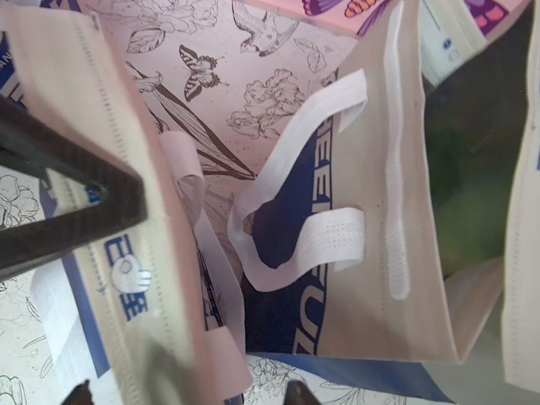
* **camera range to the beige rim panel located at x=80, y=91:** 12 cm
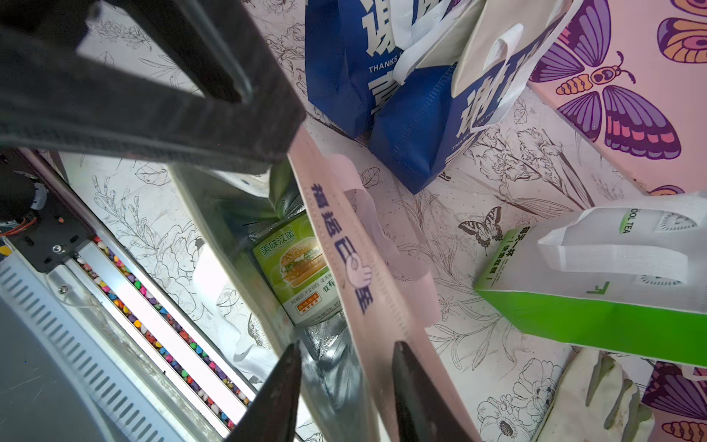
* **camera range to point x=144, y=265:** 35 cm
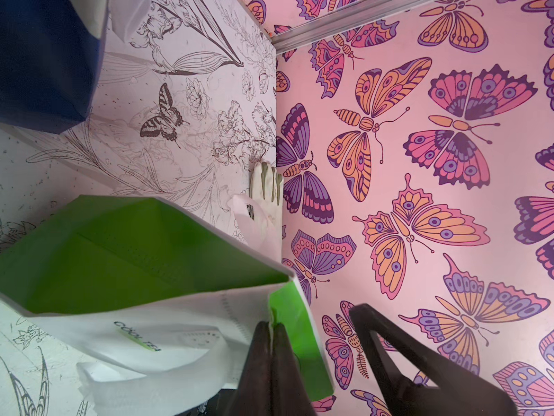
* **camera range to point x=472, y=120:** 48 cm
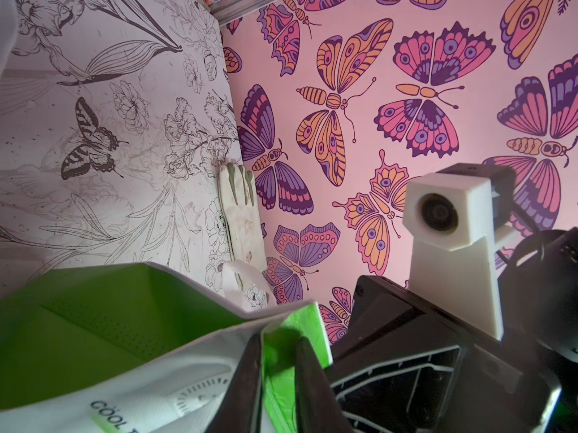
* **camera range to point x=97, y=240:** 26 cm
